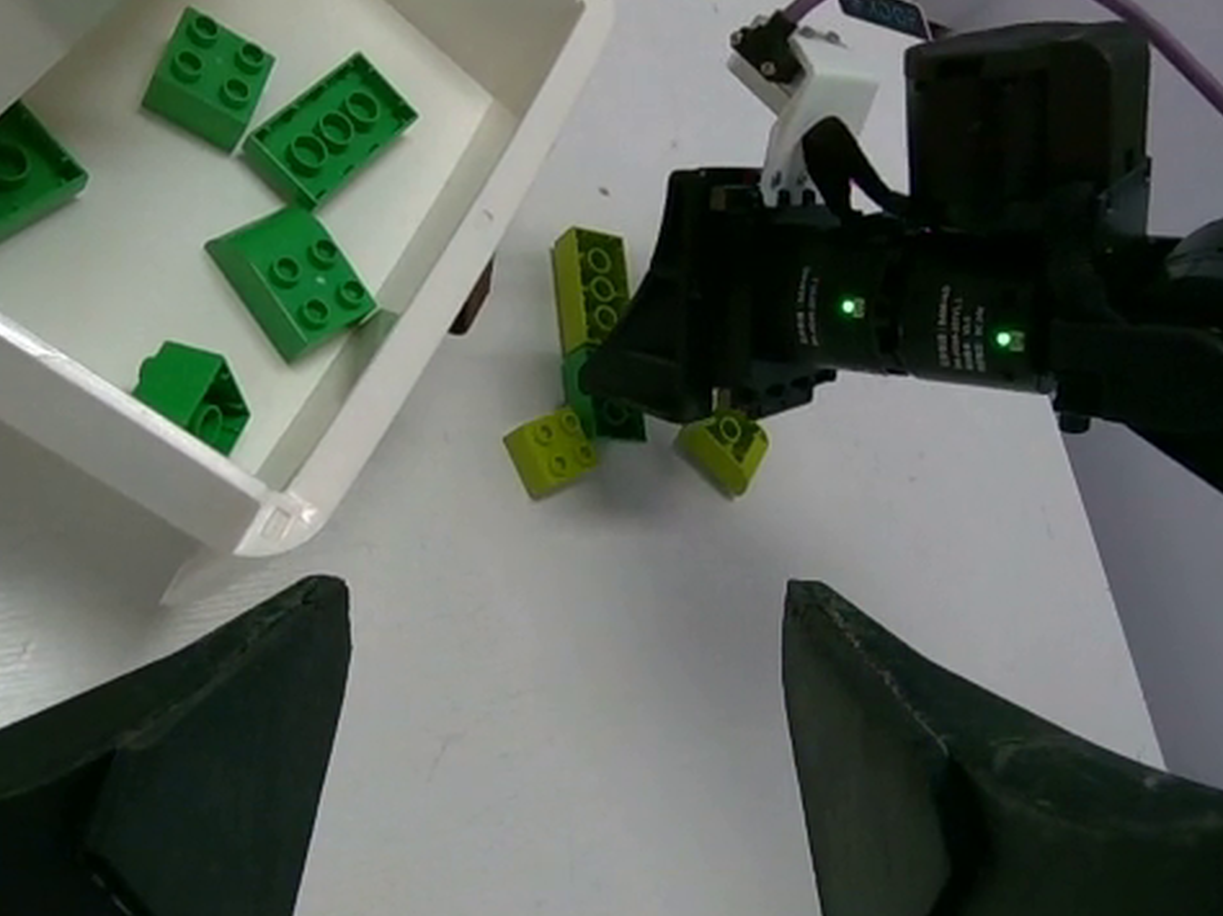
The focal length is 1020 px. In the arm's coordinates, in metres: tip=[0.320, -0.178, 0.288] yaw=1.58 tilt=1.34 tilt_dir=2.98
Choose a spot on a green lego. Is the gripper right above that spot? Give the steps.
Green lego: at (212, 76)
Where the gripper would land: (139, 780)
Gap right in the picture ~ -0.038 m, after correcting for the viewing angle (in raw pixels, the point is right of the landing spot)
Gap up in the picture ~ 0.209 m
Picture right, in the arm's axes = (cos(yaw), sin(yaw)) = (cos(1.58), sin(1.58)) = (-0.009, 1.000)
Picture up, in the arm's axes = (-sin(yaw), cos(yaw)) = (-1.000, -0.009)
Move = gap right * picture right + gap up * picture up = -0.038 * (-0.009, 1.000) + 0.209 * (-1.000, -0.009) = (-0.209, -0.040) m
Target = tip + move = (0.320, -0.178) + (-0.209, -0.040) = (0.111, -0.218) m
Distance to move = sqrt((-0.209)**2 + (-0.040)**2) = 0.213 m
Lined up (within 0.02 m)? 0.213 >= 0.02, so no
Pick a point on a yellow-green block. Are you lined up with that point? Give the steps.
Yellow-green block: at (550, 450)
Where the gripper would land: (139, 780)
Gap right in the picture ~ 0.150 m
Gap up in the picture ~ 0.159 m
Picture right, in the arm's axes = (cos(yaw), sin(yaw)) = (cos(1.58), sin(1.58)) = (-0.009, 1.000)
Picture up, in the arm's axes = (-sin(yaw), cos(yaw)) = (-1.000, -0.009)
Move = gap right * picture right + gap up * picture up = 0.150 * (-0.009, 1.000) + 0.159 * (-1.000, -0.009) = (-0.160, 0.149) m
Target = tip + move = (0.320, -0.178) + (-0.160, 0.149) = (0.160, -0.029) m
Distance to move = sqrt((-0.160)**2 + 0.149**2) = 0.219 m
Lined up (within 0.02 m)? 0.219 >= 0.02, so no
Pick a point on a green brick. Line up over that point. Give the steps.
Green brick: at (349, 114)
Where the gripper would land: (139, 780)
Gap right in the picture ~ 0.011 m
Gap up in the picture ~ 0.226 m
Picture right, in the arm's axes = (cos(yaw), sin(yaw)) = (cos(1.58), sin(1.58)) = (-0.009, 1.000)
Picture up, in the arm's axes = (-sin(yaw), cos(yaw)) = (-1.000, -0.009)
Move = gap right * picture right + gap up * picture up = 0.011 * (-0.009, 1.000) + 0.226 * (-1.000, -0.009) = (-0.226, 0.009) m
Target = tip + move = (0.320, -0.178) + (-0.226, 0.009) = (0.094, -0.169) m
Distance to move = sqrt((-0.226)**2 + 0.009**2) = 0.226 m
Lined up before the move (within 0.02 m)? 0.226 >= 0.02, so no
